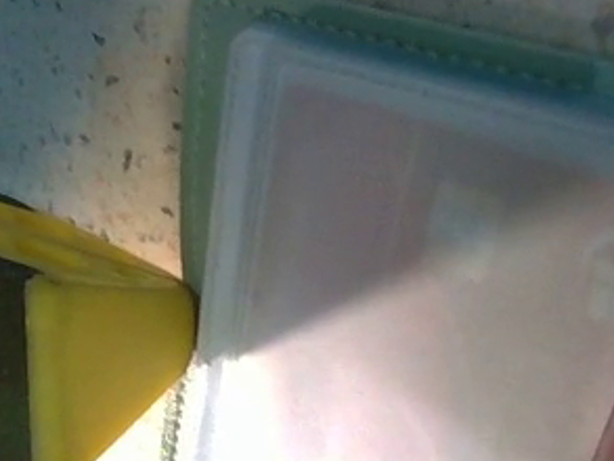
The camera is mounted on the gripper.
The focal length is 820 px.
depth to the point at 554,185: 91 millimetres
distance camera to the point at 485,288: 99 millimetres
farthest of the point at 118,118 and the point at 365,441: The point at 118,118
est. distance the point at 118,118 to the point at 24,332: 54 millimetres
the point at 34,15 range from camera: 156 millimetres
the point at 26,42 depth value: 159 millimetres
